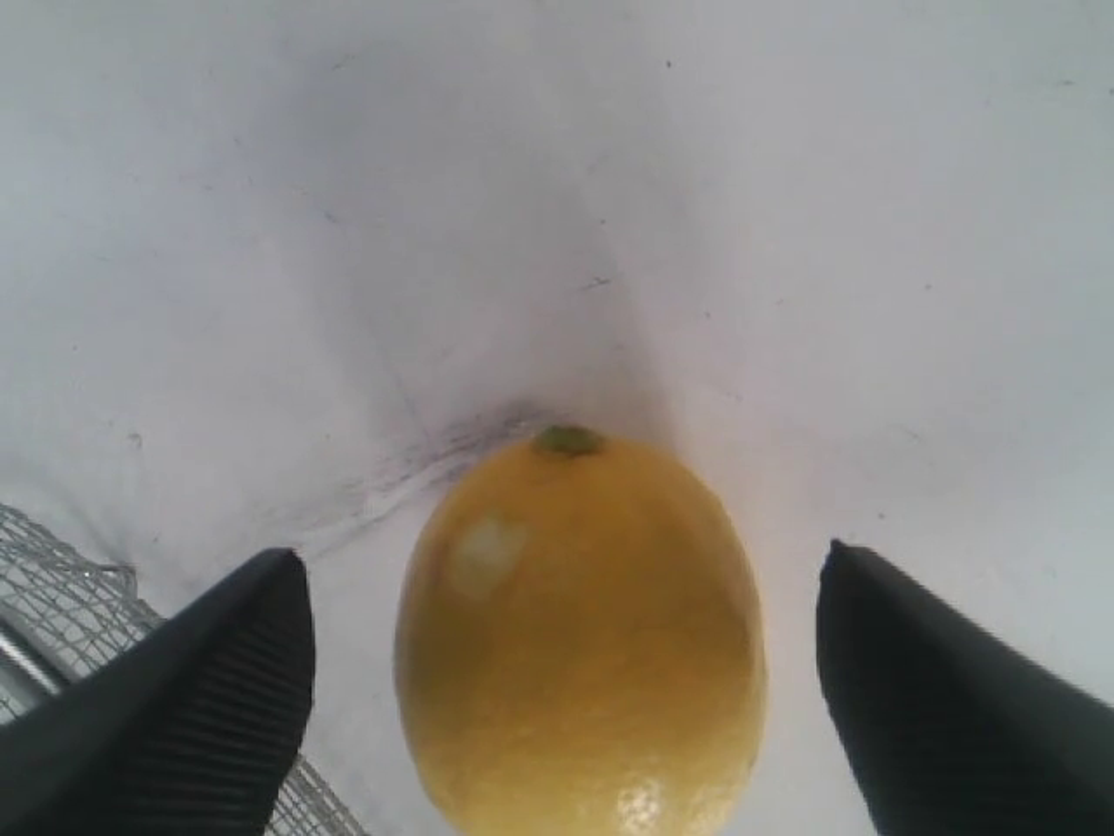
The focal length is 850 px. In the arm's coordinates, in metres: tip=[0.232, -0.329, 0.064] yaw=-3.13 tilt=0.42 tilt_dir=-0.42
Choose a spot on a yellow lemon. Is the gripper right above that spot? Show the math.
Yellow lemon: pixel (582, 660)
Spot straight below the gripper: (565, 608)
Offset right in the image ≈ 0.007 m
Offset up in the image ≈ 0.001 m
Image right, in the arm's axes = (cos(yaw), sin(yaw)) = (cos(-3.13), sin(-3.13)) = (-1.000, -0.012)
Image up, in the arm's axes = (-sin(yaw), cos(yaw)) = (0.012, -1.000)
Move = offset right · image right + offset up · image up = 0.007 · (-1.000, -0.012) + 0.001 · (0.012, -1.000) = (-0.007, -0.001) m
Target = tip + move = (0.232, -0.329) + (-0.007, -0.001) = (0.225, -0.330) m
Distance to move = √((-0.007)² + (-0.001)²) = 0.007 m
Lined up (within 0.02 m)? 0.007 < 0.02, so yes
